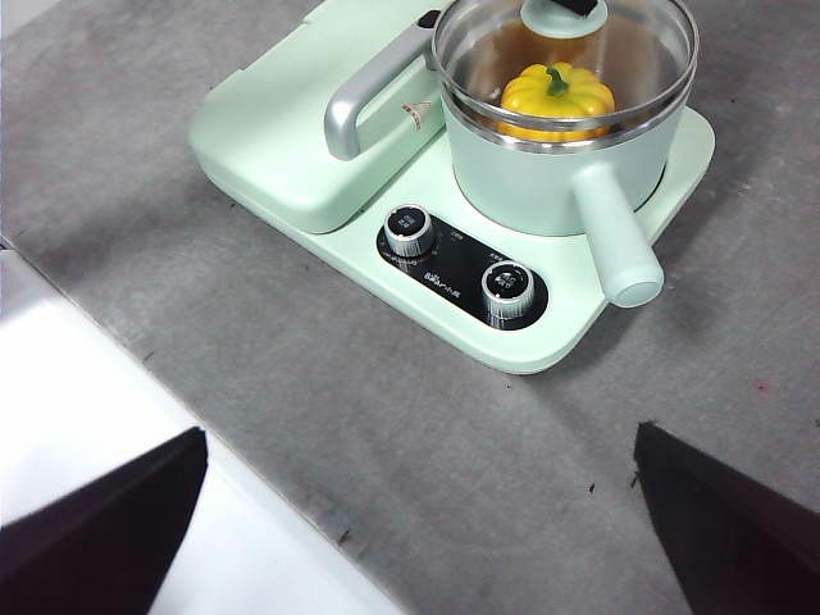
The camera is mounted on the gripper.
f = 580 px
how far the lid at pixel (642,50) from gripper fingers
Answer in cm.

35.0 cm

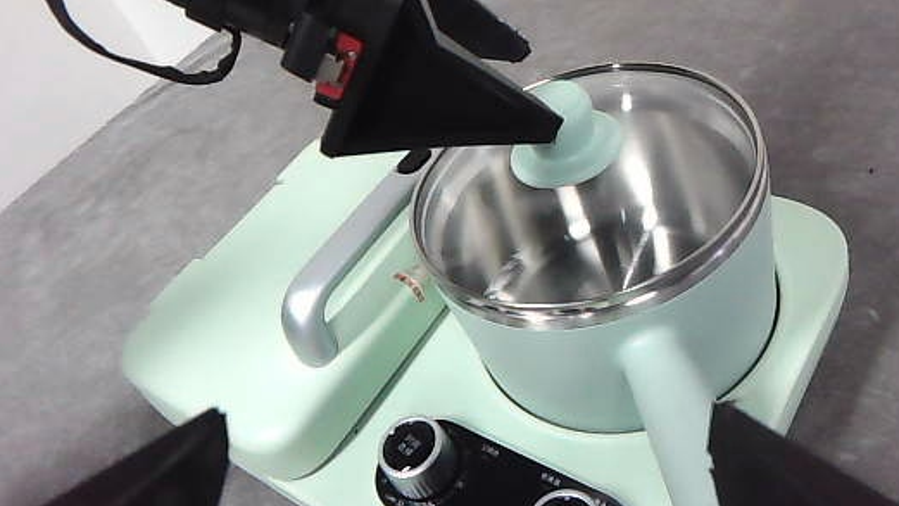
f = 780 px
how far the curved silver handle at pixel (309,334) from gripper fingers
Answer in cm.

27.7 cm

